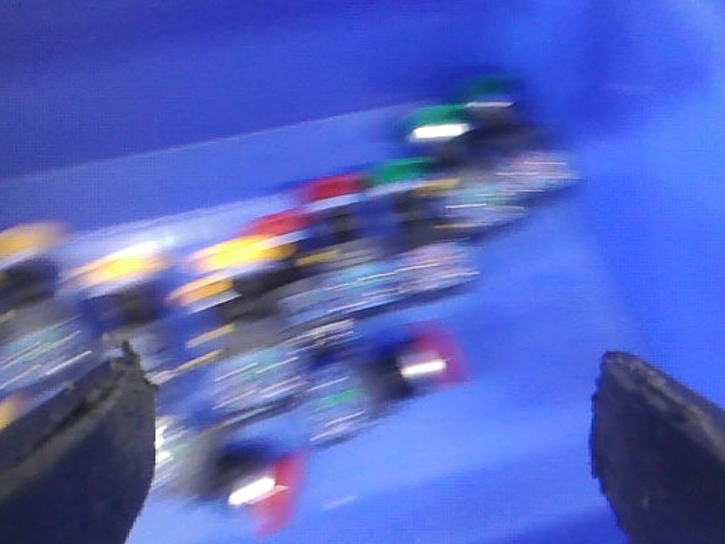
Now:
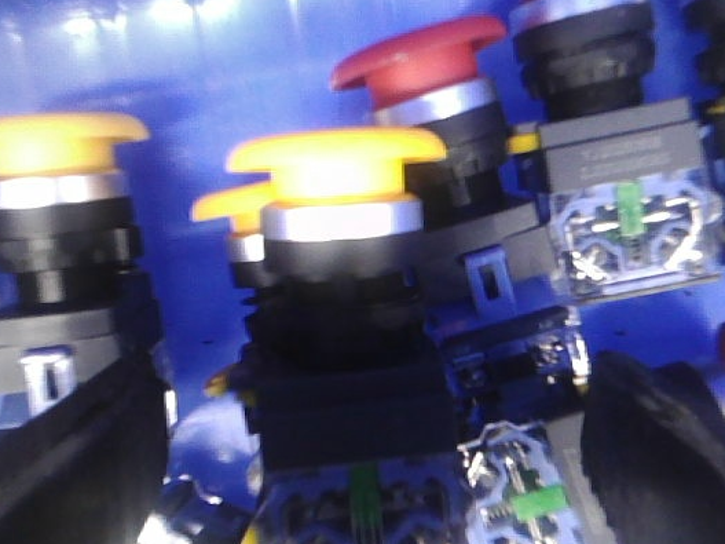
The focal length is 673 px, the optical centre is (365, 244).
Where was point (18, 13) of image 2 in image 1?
[104, 226]
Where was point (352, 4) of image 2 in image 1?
[251, 213]
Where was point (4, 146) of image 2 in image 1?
[110, 264]
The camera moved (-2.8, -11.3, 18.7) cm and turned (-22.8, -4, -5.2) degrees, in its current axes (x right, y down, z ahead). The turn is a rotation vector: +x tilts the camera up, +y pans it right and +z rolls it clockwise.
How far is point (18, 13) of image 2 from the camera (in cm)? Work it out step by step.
Same point in image 1: (104, 226)
Lens distortion: small
Without the rotation = (104, 226) rotated by (22.8, 4, 5.2) degrees = (149, -80)
Disparity in x = 149 - 18 = 131 px
Pixels from centre = 149 - 365 = -216 px
Depth = (focal length * move right - pixels from centre * move ahead) / disparity = (673 * (-2.8) - (-216) * 18.7) / 131 = (-1884.4 - (-4039.2)) / 131 = 2154.8 / 131 = 16.4 cm
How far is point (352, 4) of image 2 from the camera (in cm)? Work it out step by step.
Same point in image 1: (251, 213)
Lens distortion: small
Without the rotation = (251, 213) rotated by (22.8, 4, 5.2) degrees = (306, -84)
Disparity in y = -84 - 4 = -88 px
Pixels from centre = -84 - 244 = -328 px
Depth = (focal length * move down - pixels from centre * move ahead) / disparity = (673 * (-11.3) - (-328) * 18.7) / (-88) = (-7604.9 - (-6133.6)) / (-88) = -1471.3 / (-88) = 16.7 cm
